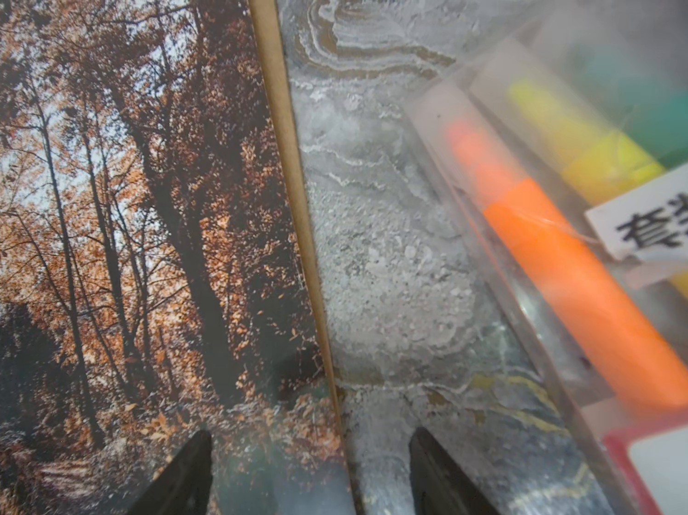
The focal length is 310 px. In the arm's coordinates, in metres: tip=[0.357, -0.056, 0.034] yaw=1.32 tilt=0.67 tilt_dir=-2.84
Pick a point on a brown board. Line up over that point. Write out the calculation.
Brown board: pixel (295, 191)
Where the gripper would land: (326, 423)
Error right in the picture ~ -0.012 m
Error up in the picture ~ 0.083 m
Picture right, in the arm's axes = (cos(yaw), sin(yaw)) = (cos(1.32), sin(1.32)) = (0.248, 0.969)
Picture up, in the arm's axes = (-sin(yaw), cos(yaw)) = (-0.969, 0.248)
Move = error right * picture right + error up * picture up = -0.012 * (0.248, 0.969) + 0.083 * (-0.969, 0.248) = (-0.083, 0.009) m
Goal = tip + move = (0.357, -0.056) + (-0.083, 0.009) = (0.274, -0.047) m
Distance to move = sqrt((-0.083)**2 + 0.009**2) = 0.083 m
Already lined up (within 0.02 m)? 0.083 >= 0.02, so no
